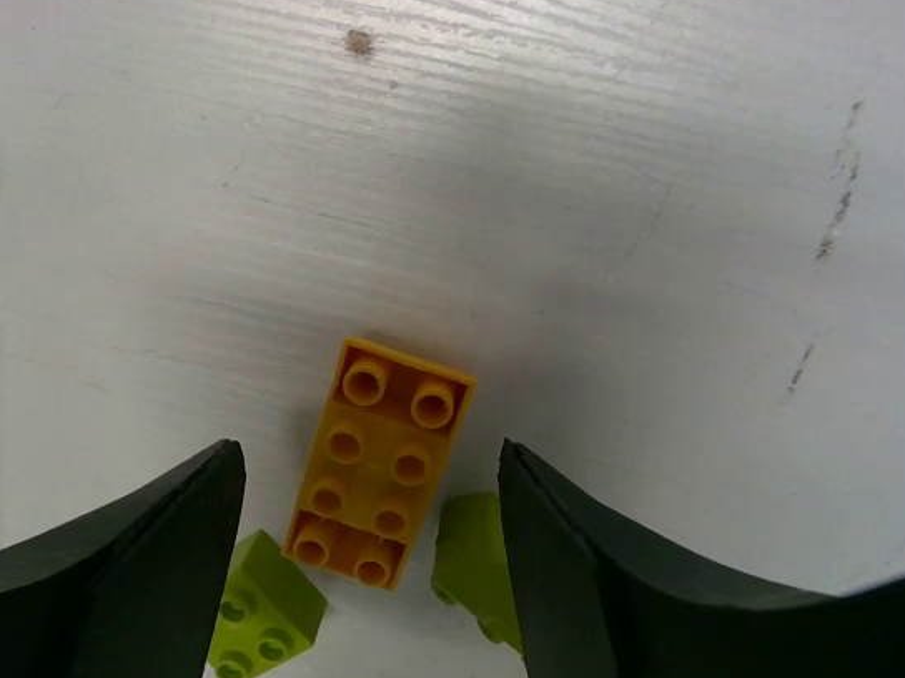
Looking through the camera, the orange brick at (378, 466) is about 15.4 cm away.
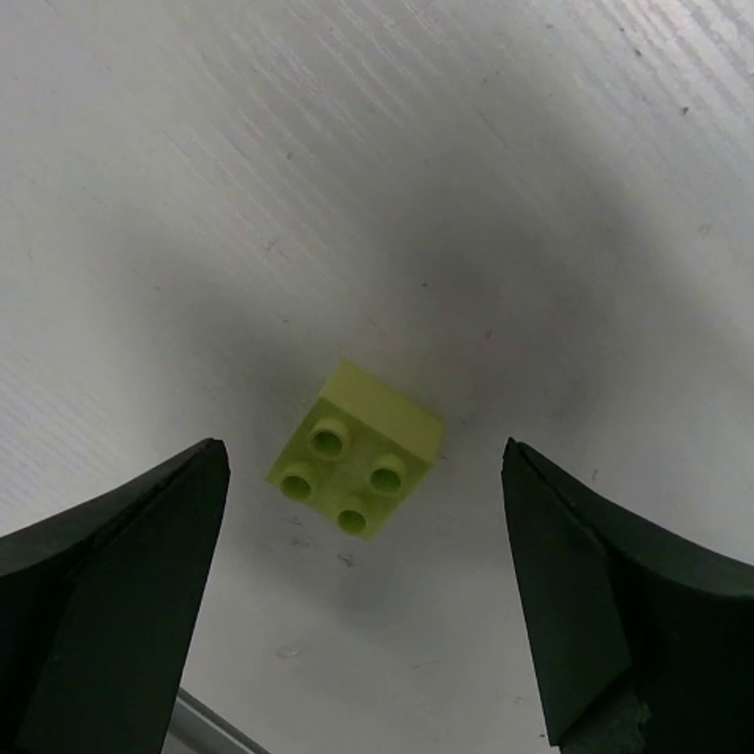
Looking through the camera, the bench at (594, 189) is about 12.5 cm away.
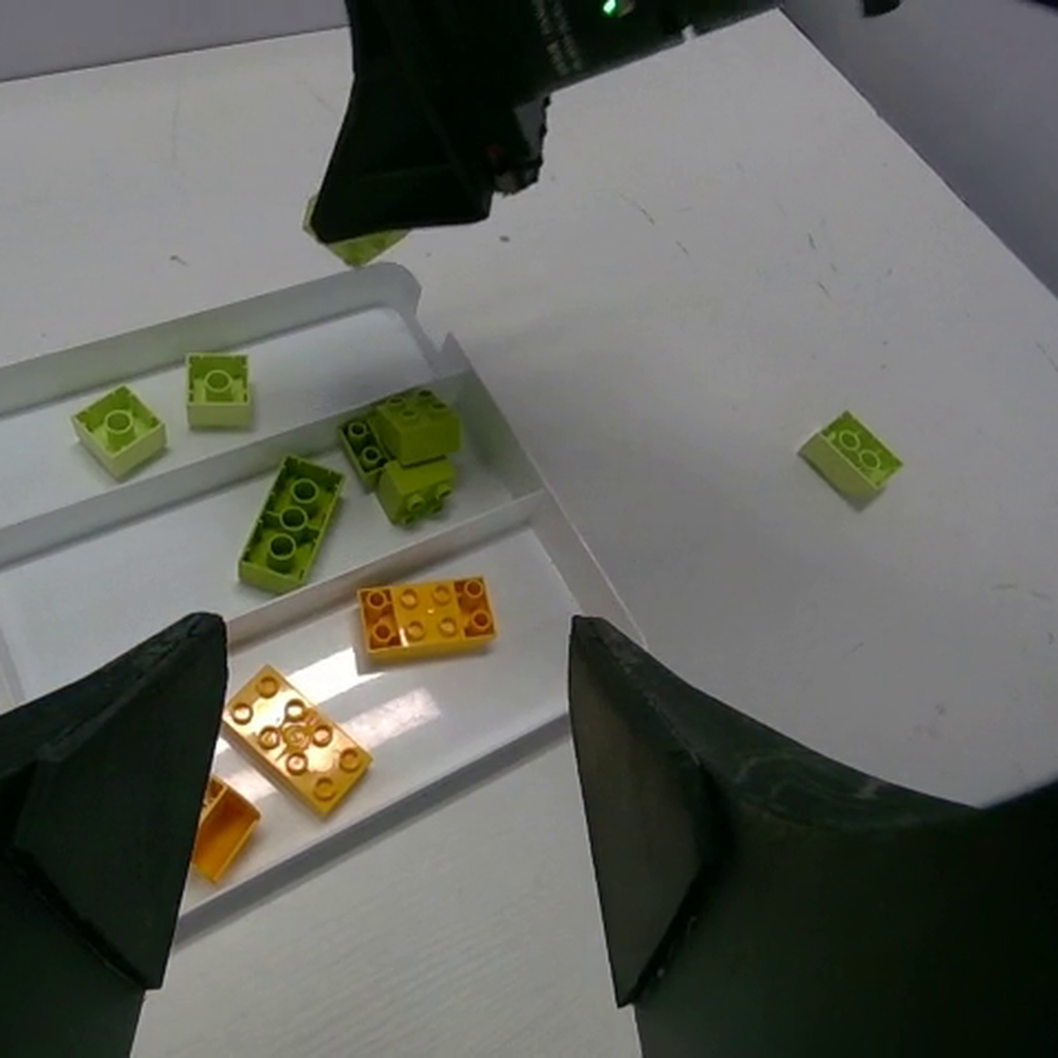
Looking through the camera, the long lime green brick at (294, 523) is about 43.1 cm away.
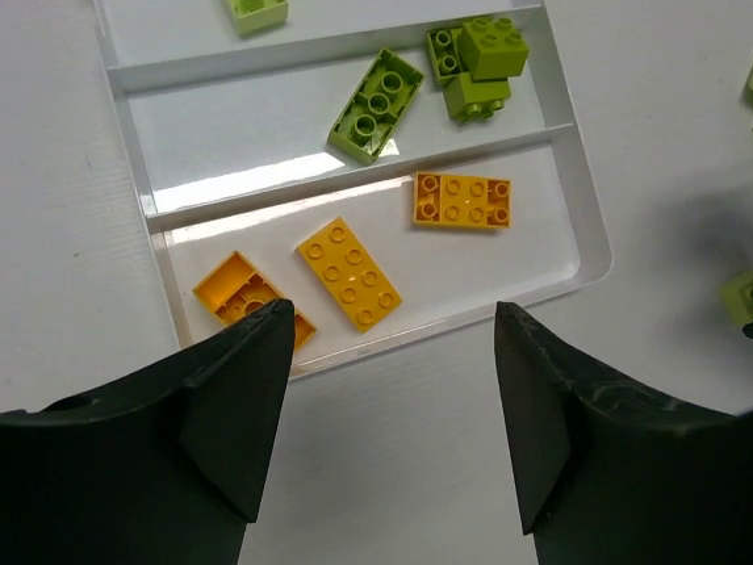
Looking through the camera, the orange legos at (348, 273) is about 30.2 cm away.
